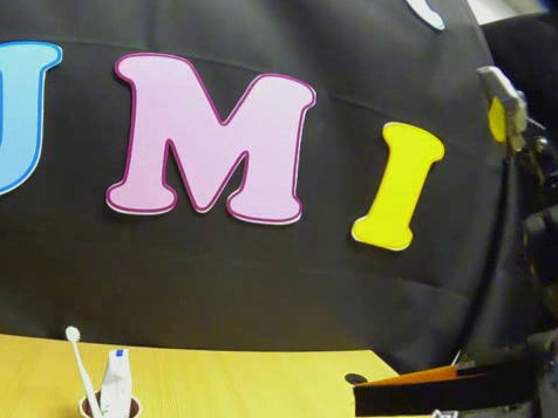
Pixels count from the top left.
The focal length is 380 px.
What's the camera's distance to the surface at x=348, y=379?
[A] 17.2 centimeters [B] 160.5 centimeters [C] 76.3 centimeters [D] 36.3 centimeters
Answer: [C]
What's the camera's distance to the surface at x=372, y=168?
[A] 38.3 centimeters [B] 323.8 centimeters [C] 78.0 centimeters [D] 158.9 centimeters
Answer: [C]
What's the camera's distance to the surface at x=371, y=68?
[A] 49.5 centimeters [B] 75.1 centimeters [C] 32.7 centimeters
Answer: [B]
